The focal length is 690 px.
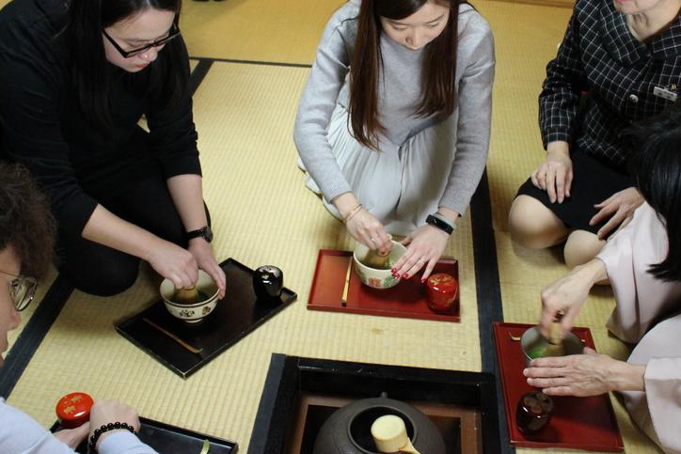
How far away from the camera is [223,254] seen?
2.08 m

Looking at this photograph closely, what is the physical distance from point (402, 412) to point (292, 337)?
0.51 meters

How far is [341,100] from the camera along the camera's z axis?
225 centimetres

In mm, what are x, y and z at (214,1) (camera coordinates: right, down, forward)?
(-685, -1233, 3754)

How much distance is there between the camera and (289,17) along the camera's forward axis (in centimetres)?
360

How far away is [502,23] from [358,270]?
2276 mm

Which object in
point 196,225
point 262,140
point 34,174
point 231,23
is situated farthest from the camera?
point 231,23

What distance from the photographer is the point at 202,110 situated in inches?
109

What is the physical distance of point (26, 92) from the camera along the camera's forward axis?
1.55 meters

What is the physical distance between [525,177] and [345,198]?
913 millimetres

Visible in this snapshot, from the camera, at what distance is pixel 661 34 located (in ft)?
6.01

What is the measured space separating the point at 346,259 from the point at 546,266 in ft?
1.98

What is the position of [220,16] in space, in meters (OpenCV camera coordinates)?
(-0.62, -1.09, 3.57)

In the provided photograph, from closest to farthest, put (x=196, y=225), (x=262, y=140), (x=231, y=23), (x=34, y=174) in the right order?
(x=34, y=174) < (x=196, y=225) < (x=262, y=140) < (x=231, y=23)

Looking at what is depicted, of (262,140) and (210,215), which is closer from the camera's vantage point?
(210,215)

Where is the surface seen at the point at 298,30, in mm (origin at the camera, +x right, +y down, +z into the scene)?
(-211, -995, 3467)

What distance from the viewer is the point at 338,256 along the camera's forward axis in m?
2.07

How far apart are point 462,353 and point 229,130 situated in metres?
1.33

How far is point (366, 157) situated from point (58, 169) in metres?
0.90

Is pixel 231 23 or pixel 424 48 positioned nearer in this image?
pixel 424 48

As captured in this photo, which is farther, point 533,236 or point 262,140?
point 262,140

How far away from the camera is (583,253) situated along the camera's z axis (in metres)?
1.97

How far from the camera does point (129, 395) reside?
5.44ft
